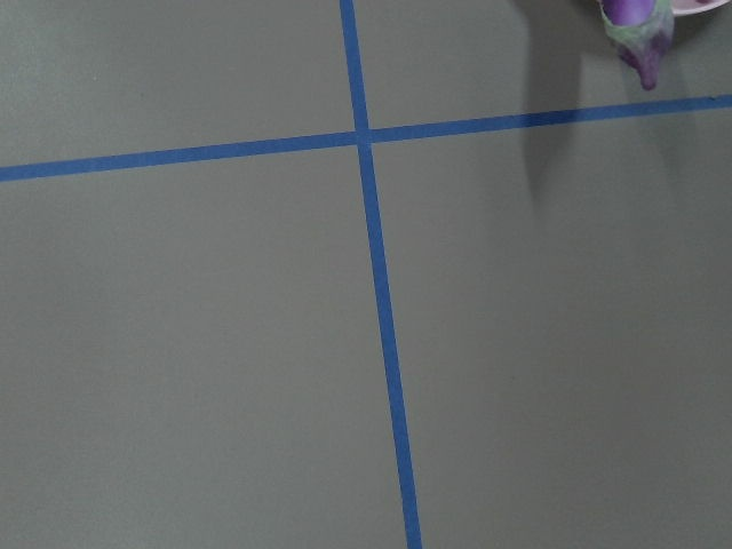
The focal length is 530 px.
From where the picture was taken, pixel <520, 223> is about 39 centimetres away.
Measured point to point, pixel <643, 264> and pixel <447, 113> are 18 centimetres apart.
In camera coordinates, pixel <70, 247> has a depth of 37 centimetres.
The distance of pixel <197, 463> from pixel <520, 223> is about 28 centimetres.
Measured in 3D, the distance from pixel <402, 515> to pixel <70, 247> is 30 centimetres.
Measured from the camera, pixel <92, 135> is 38 centimetres away.
